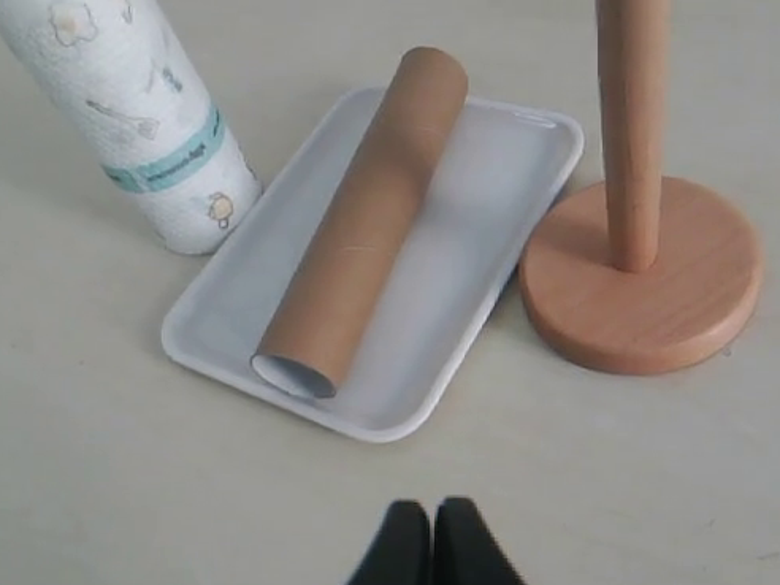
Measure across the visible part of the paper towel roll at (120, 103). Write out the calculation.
True size ~ 7.6 cm
Edge pixels: (83, 133), (185, 55)
Size in pixels = sqrt((185 - 83)**2 + (133 - 55)**2) = 128 px
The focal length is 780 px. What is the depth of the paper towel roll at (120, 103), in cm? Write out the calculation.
Depth = focal length * true size / size in pixels = 780 * 7.6 / 128 = 46.3 cm
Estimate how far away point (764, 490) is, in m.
0.37
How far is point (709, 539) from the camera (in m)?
0.36
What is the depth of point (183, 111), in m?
0.47
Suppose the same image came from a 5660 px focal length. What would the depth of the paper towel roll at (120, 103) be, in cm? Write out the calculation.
Depth = focal length * true size / size in pixels = 5660 * 7.6 / 128 = 336.1 cm
